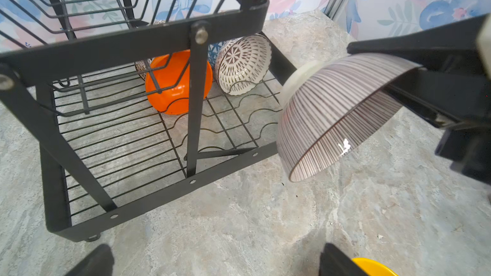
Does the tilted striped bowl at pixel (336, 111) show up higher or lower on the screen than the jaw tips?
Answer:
The tilted striped bowl at pixel (336, 111) is higher in the picture.
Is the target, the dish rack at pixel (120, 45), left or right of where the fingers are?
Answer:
My answer: left.
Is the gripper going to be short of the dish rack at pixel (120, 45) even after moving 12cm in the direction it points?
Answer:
nope
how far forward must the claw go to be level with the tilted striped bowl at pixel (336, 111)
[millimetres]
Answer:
Estimated 54mm.
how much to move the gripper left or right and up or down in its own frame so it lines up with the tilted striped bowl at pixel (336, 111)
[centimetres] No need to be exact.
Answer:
Move the gripper 7cm right and 4cm up.
